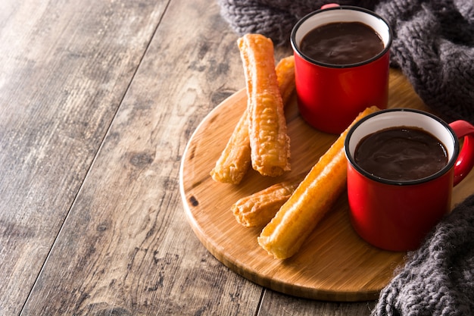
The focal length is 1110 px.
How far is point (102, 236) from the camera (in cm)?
87.2
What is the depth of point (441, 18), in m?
0.955
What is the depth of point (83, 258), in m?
0.857
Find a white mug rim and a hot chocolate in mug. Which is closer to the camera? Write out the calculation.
White mug rim: at (412, 182), depth ≈ 76.5 cm
Hot chocolate in mug: at (340, 76), depth ≈ 86.7 cm
Depths: 76.5 < 86.7
Closer: white mug rim
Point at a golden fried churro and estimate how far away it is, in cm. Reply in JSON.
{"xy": [308, 201], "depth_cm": 82.0}
